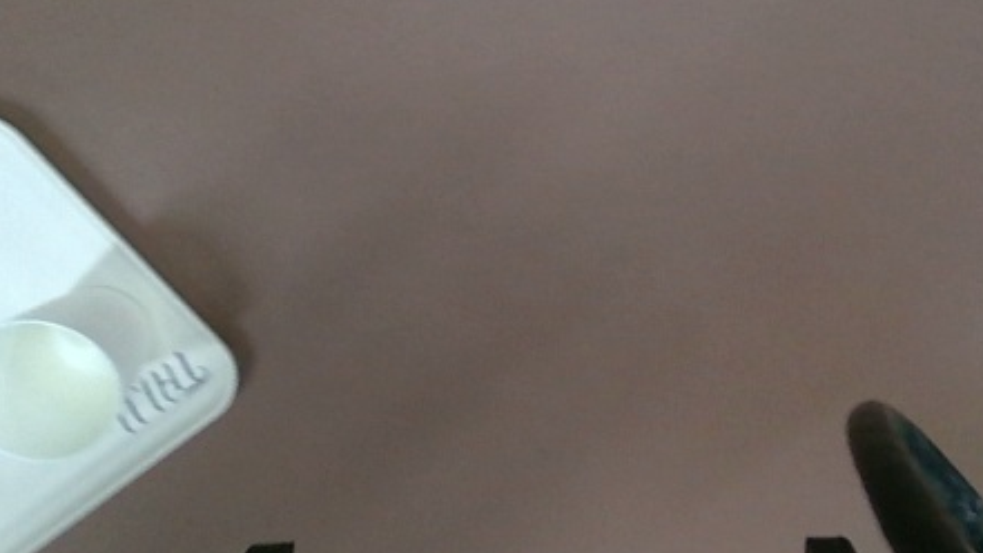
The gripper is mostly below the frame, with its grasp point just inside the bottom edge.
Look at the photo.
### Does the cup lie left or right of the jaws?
I'd say left.

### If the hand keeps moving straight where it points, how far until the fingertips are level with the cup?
The cup: 27.1 cm.

